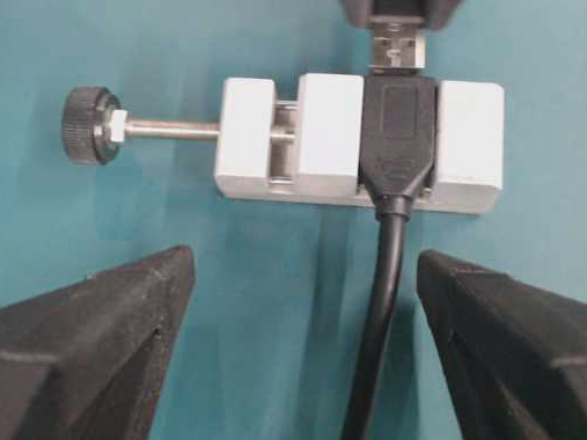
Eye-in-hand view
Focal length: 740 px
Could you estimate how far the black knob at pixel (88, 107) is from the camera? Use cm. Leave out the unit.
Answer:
17.3
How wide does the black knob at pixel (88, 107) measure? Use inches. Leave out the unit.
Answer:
0.4
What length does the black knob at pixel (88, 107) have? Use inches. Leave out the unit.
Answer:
0.7
